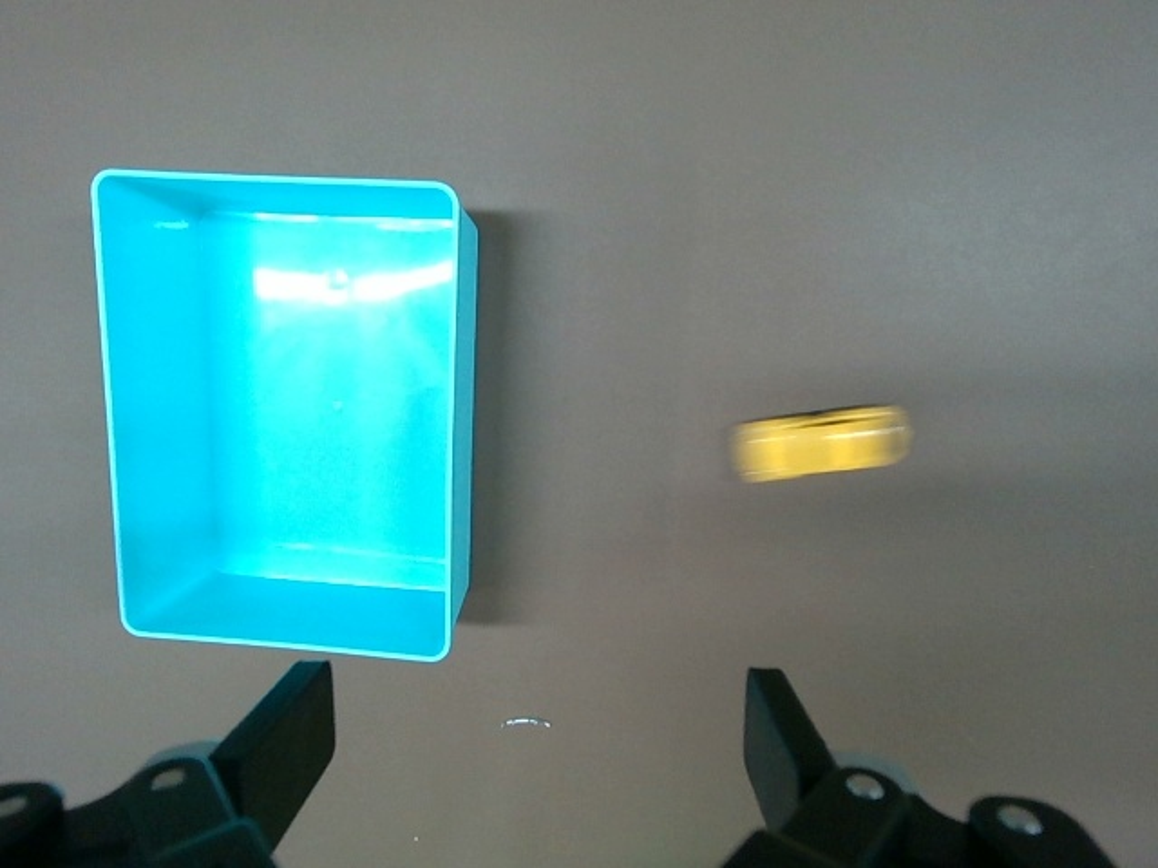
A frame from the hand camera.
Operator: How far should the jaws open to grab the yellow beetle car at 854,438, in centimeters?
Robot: 4.6 cm
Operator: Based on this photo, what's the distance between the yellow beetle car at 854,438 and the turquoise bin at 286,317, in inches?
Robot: 17.9 in
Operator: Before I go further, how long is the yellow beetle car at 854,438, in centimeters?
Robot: 13.8 cm
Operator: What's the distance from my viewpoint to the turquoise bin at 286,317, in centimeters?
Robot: 55.6 cm
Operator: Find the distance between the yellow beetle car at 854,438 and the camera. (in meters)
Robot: 0.535 m
